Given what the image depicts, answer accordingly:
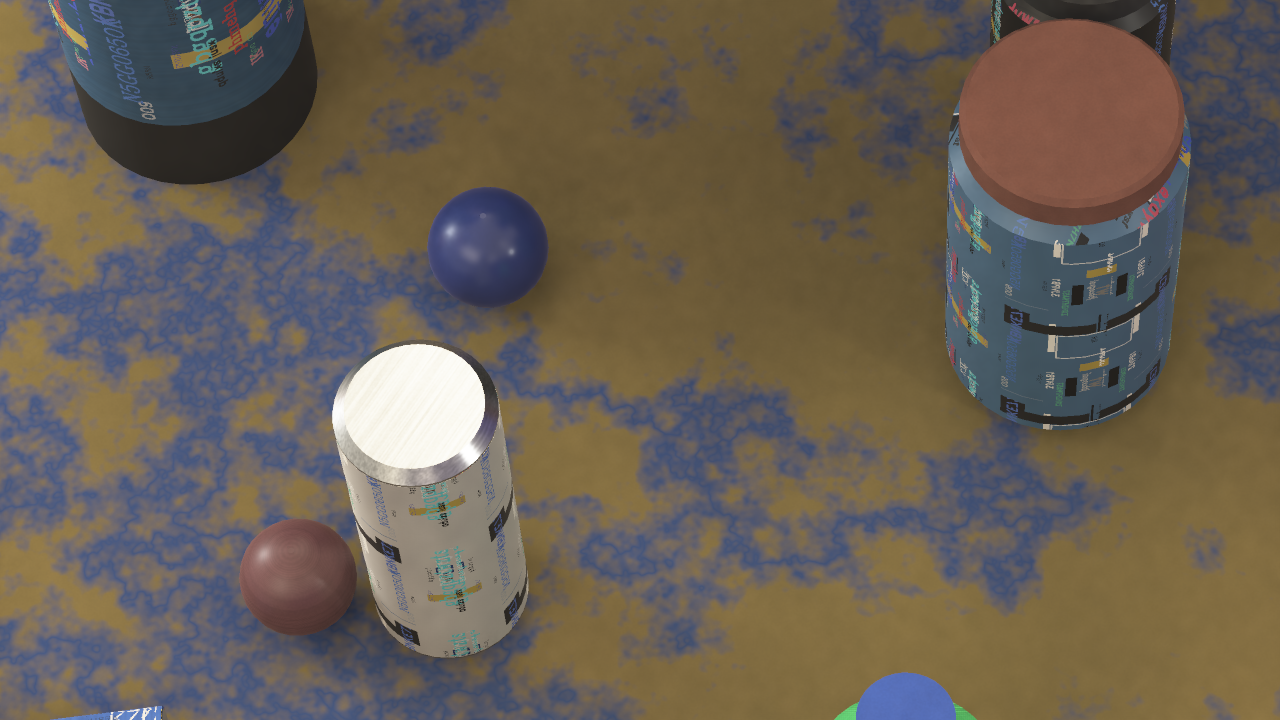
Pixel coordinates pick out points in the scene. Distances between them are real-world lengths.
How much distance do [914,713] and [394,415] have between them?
0.196 m

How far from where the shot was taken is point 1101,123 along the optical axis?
1.377 metres

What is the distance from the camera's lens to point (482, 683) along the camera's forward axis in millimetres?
1457

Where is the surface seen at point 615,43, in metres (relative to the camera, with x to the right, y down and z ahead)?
(-0.009, -0.117, 1.582)

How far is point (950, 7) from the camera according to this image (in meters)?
1.582

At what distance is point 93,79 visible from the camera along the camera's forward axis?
151.9cm

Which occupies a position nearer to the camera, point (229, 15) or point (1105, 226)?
point (1105, 226)

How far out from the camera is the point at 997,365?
146.2 centimetres

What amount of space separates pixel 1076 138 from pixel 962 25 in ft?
0.693

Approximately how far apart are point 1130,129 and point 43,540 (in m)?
0.407

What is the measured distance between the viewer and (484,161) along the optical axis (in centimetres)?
156.0

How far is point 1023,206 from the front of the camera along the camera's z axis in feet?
4.499

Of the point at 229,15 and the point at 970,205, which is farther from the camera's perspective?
the point at 229,15

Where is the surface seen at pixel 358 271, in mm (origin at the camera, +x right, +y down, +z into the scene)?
(-101, -32, 1540)

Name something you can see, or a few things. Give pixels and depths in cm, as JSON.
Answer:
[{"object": "ball", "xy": [298, 577], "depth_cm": 143.8}, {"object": "can", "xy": [432, 497], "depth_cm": 135.6}]

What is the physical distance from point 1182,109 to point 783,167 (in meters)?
0.212

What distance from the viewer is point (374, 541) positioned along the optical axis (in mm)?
1396
